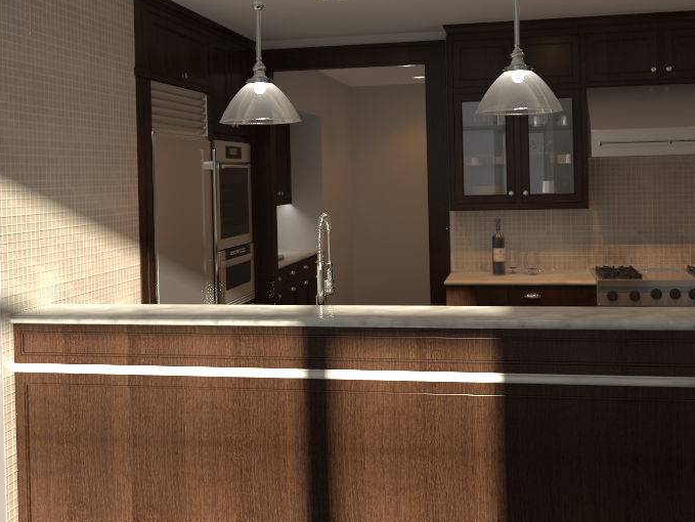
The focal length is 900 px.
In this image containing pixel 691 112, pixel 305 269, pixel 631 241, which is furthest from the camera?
pixel 305 269

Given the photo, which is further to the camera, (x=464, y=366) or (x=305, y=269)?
(x=305, y=269)

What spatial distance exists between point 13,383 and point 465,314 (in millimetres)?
1721

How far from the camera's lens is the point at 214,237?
560cm

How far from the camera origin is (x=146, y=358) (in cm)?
336

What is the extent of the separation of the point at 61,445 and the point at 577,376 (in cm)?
191

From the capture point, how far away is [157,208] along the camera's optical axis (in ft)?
15.7

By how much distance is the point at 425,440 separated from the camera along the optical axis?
320cm

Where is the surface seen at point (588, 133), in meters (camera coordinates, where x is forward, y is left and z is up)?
(5.83, -1.56, 0.83)

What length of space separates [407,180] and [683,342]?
7.07 meters

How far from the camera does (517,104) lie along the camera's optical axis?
10.3 feet

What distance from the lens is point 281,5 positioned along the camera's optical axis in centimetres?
514

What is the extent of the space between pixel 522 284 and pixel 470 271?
61 cm

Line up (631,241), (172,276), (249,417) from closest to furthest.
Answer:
1. (249,417)
2. (172,276)
3. (631,241)

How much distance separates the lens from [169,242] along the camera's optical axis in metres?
4.96

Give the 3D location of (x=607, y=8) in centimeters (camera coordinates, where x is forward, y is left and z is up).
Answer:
(552, -162, 157)

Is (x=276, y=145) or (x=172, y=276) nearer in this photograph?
(x=172, y=276)

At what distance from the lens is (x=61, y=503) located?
11.4ft

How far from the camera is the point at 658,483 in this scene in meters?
3.07

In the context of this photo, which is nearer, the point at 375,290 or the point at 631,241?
the point at 631,241

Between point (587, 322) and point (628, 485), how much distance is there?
0.56m

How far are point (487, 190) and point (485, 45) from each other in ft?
3.18

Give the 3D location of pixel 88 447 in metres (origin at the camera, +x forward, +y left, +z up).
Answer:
(3.44, 0.97, -0.70)
